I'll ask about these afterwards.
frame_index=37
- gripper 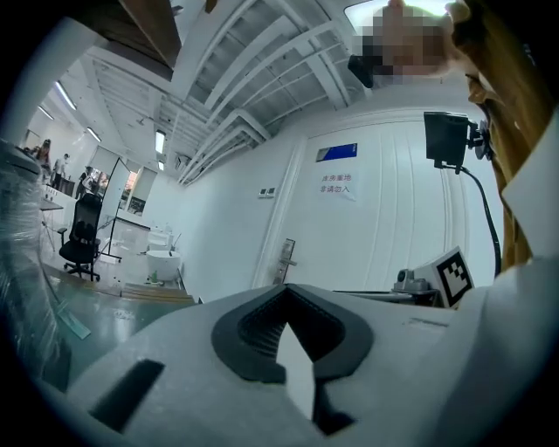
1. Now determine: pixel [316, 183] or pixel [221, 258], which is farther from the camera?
pixel [221, 258]
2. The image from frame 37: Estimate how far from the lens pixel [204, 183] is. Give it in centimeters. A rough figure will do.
266
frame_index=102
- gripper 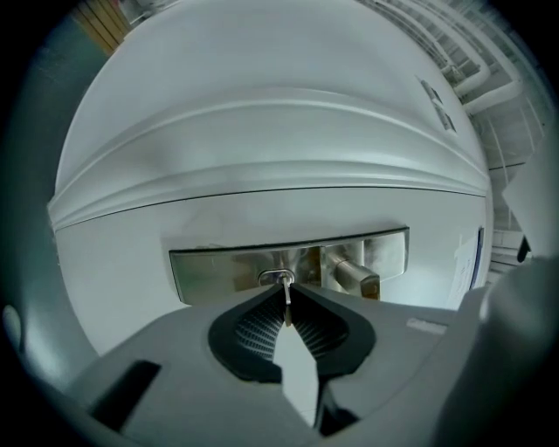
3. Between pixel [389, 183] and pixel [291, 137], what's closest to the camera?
pixel [291, 137]
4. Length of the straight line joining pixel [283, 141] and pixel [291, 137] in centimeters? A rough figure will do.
1
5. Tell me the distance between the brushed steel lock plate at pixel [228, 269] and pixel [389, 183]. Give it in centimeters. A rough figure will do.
22
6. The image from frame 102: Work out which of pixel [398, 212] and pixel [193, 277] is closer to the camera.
pixel [193, 277]
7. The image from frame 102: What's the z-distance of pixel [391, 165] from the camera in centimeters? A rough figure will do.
14
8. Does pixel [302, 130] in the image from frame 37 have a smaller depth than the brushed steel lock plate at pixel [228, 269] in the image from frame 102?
No
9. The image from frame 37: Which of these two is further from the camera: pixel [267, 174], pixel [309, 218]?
pixel [267, 174]
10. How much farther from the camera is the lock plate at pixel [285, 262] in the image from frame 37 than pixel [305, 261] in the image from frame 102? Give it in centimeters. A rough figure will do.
67
